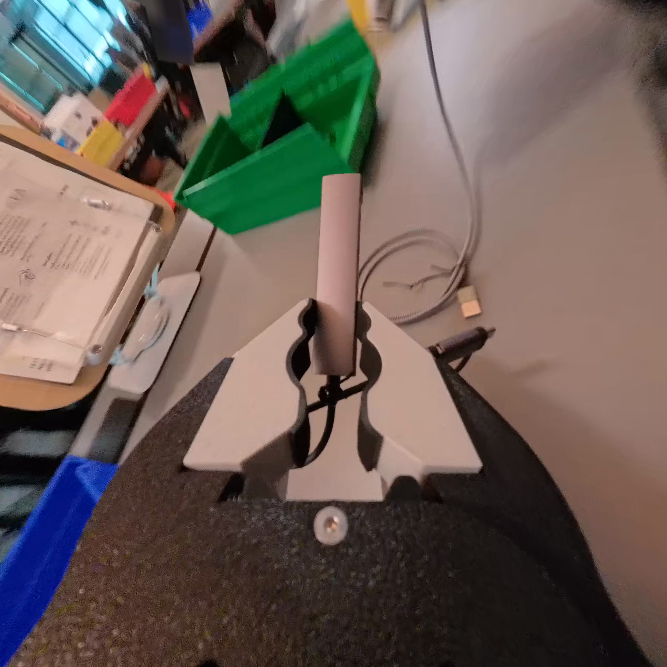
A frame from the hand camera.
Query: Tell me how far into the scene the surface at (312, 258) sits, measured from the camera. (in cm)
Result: ~36.6 cm
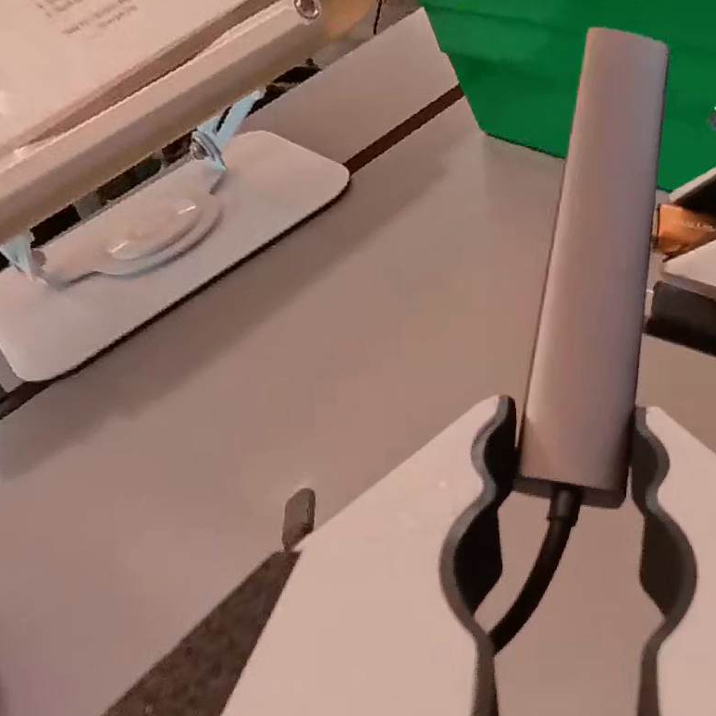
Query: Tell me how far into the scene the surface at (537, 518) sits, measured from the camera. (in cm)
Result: ~25.8 cm
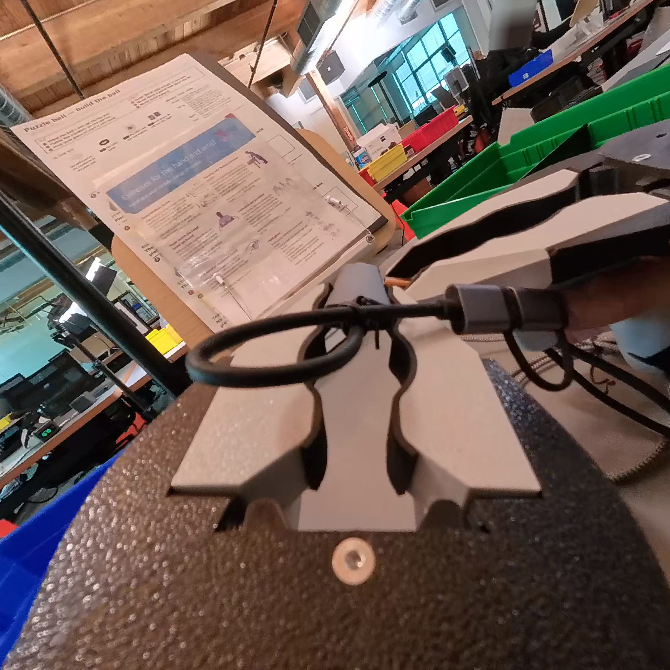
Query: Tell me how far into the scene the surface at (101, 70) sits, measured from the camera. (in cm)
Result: ~418.6 cm
